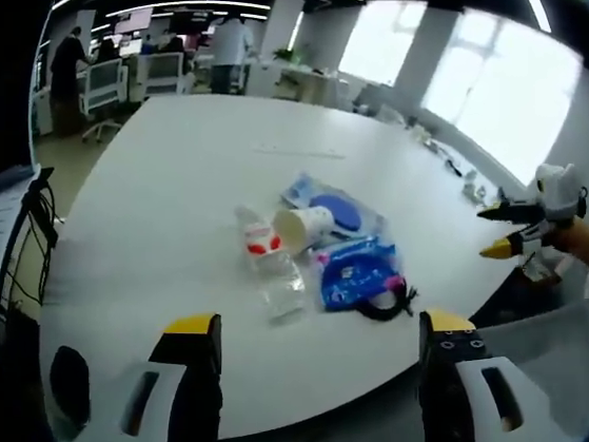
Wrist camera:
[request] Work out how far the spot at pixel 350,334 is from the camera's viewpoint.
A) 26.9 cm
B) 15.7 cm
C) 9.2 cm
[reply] A) 26.9 cm
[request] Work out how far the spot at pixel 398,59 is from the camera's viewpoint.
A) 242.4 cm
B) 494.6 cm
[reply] A) 242.4 cm
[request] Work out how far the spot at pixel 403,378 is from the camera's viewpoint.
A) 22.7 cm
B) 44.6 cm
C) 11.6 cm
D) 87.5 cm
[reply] A) 22.7 cm
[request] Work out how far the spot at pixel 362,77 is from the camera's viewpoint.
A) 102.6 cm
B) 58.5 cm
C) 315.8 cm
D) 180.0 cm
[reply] C) 315.8 cm
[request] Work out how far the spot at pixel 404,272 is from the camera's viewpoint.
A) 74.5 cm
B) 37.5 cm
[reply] B) 37.5 cm
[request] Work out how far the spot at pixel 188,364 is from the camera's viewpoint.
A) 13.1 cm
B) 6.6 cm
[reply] B) 6.6 cm
